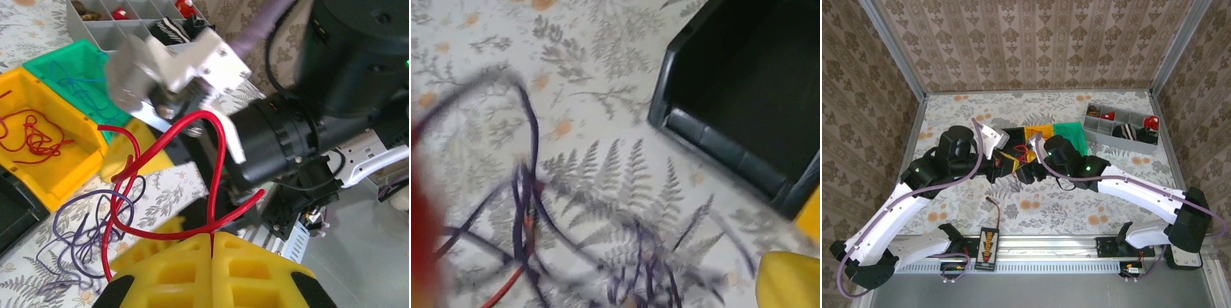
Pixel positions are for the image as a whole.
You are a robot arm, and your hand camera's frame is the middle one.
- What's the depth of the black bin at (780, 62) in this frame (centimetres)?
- ~33.2 cm.
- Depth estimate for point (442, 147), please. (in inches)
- ~15.7 in.
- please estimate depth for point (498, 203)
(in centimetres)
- ~36.0 cm.
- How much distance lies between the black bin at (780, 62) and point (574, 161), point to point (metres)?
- ~0.184 m.
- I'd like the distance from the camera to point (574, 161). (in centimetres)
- ~35.4 cm.
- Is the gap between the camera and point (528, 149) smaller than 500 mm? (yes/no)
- Yes.
